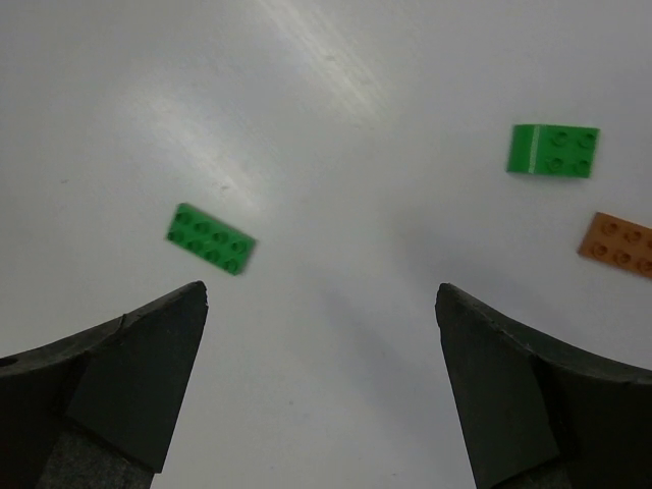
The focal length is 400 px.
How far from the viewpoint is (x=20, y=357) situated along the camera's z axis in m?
0.08

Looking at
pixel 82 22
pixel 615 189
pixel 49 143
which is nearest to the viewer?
pixel 615 189

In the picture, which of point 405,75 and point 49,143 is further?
point 49,143

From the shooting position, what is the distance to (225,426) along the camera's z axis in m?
0.35

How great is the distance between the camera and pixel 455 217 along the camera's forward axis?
0.948 ft

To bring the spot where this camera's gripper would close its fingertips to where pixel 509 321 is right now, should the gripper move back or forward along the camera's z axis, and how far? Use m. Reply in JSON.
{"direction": "back", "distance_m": 0.046}

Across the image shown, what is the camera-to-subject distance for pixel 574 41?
0.26m

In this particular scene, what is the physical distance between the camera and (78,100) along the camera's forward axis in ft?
1.02

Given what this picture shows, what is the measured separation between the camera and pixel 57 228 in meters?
0.33

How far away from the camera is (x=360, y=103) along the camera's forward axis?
0.28m

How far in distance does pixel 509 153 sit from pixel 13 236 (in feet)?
1.34

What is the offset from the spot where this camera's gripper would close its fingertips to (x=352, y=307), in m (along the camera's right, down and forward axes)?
(0.020, 0.032, 0.163)

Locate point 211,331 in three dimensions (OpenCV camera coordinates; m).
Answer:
(-0.102, 0.074, 0.332)

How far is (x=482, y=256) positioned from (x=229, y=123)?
0.21m

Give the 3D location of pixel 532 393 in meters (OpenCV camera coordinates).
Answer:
(0.038, 0.029, 0.076)

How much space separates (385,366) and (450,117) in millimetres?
193

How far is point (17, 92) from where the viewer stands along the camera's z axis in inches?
12.46

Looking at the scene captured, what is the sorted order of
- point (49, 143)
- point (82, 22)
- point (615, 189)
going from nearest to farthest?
point (615, 189) < point (82, 22) < point (49, 143)

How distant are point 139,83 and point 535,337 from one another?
12.60 inches

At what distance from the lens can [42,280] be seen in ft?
1.14

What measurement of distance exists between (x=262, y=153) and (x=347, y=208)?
2.99 inches

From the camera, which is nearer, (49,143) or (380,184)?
(380,184)

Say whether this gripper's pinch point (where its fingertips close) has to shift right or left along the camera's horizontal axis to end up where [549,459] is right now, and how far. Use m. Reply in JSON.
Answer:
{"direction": "right", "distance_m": 0.044}

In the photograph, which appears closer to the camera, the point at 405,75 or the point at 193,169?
the point at 405,75

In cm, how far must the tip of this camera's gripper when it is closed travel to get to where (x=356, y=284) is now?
16.1

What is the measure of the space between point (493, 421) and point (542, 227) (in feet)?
0.73

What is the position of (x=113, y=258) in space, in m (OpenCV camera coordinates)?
(-0.184, 0.013, 0.332)
